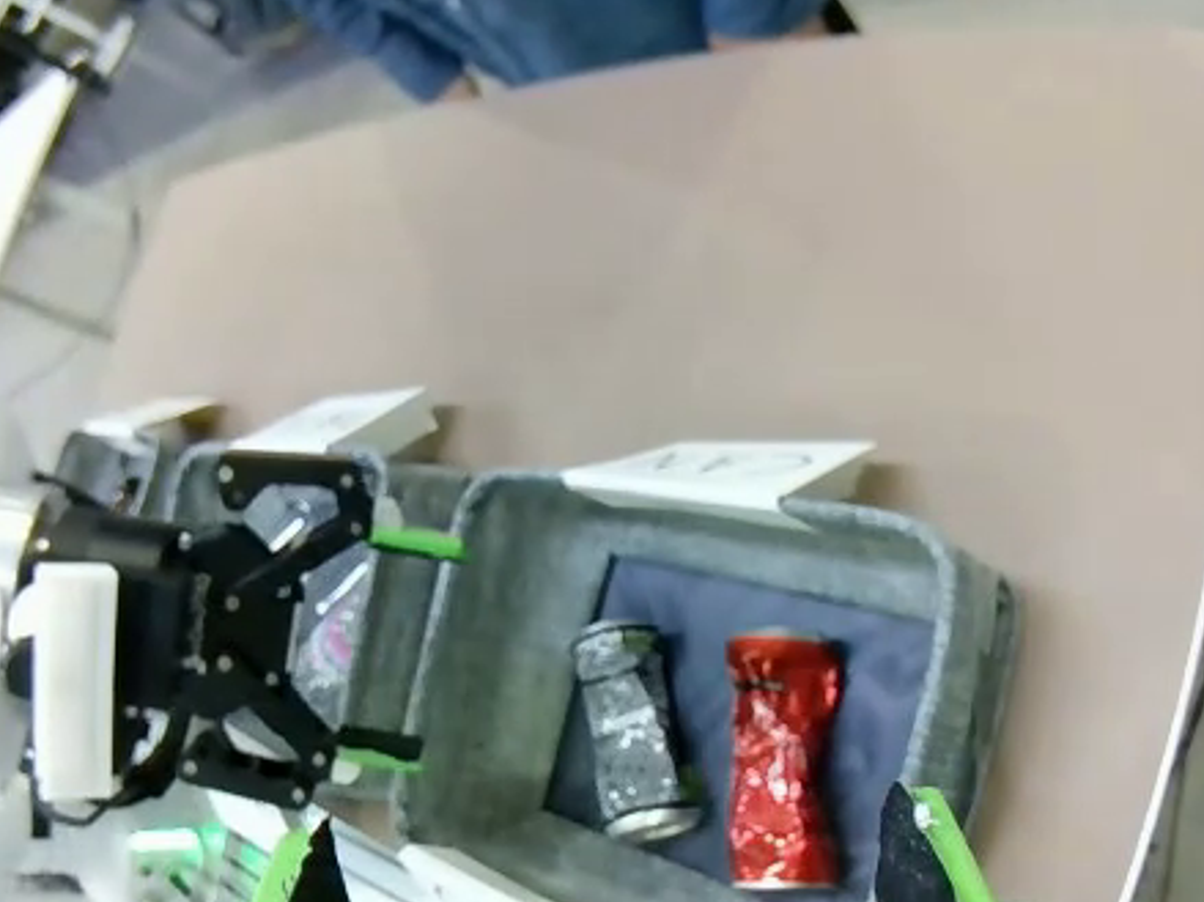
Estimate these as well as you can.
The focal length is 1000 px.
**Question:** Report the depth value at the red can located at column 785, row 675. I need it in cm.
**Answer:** 48.3 centimeters

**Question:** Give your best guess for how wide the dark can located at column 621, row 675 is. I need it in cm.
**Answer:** 4.4 centimeters

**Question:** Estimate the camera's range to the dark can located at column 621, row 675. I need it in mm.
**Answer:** 547 millimeters

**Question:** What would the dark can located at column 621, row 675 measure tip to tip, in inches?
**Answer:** 4.8 inches

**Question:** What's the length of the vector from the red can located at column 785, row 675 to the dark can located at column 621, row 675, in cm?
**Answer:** 10.2 centimeters

